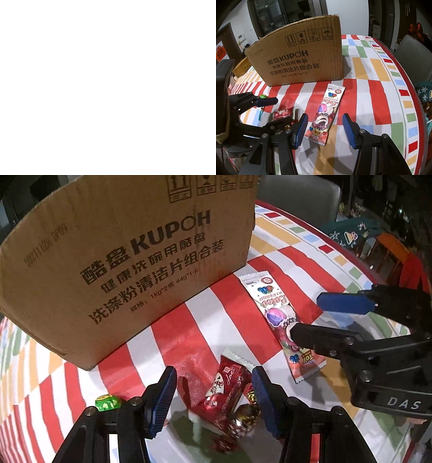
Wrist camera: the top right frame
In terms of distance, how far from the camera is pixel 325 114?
5.80 inches

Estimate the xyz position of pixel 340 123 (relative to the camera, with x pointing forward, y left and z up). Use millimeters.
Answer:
(145, -28, -56)

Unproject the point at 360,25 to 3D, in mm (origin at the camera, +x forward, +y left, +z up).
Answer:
(847, -517, 993)

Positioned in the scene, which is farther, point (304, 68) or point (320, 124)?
point (304, 68)

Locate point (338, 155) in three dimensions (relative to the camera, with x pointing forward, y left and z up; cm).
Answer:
(11.0, -2.2, -10.5)

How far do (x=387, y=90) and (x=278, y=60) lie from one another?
0.870 feet

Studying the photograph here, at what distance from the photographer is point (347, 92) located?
0.598ft

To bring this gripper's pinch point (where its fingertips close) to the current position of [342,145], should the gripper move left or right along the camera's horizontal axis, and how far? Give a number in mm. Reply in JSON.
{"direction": "right", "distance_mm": 28}

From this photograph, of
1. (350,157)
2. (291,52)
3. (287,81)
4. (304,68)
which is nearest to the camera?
(350,157)

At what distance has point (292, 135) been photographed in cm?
7.2

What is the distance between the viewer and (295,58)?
0.150 m

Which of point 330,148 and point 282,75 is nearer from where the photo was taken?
point 330,148

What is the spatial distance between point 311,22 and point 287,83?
172 millimetres

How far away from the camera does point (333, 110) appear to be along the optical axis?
0.494ft

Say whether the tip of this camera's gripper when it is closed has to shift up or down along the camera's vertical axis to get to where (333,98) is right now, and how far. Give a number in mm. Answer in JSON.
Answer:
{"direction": "up", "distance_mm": 25}

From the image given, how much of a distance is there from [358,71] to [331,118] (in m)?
0.152

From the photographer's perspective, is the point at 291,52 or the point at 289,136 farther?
the point at 291,52

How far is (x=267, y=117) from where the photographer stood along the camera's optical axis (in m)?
0.171

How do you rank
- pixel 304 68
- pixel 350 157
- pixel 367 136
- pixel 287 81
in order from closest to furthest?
pixel 367 136 → pixel 350 157 → pixel 304 68 → pixel 287 81

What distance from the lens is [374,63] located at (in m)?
0.234

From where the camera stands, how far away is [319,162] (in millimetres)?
106

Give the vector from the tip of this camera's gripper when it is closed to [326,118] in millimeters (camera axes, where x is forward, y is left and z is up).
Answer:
(13, -1, -9)

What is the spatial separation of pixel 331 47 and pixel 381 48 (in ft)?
1.147

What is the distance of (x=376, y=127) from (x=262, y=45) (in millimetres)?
277

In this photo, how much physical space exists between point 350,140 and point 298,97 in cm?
15.1

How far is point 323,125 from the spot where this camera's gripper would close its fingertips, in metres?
0.021

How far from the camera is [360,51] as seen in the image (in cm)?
28.5
